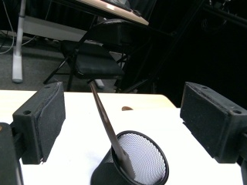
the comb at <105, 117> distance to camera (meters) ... 0.141
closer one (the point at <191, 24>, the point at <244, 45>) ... point at <244, 45>
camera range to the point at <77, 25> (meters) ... 1.657
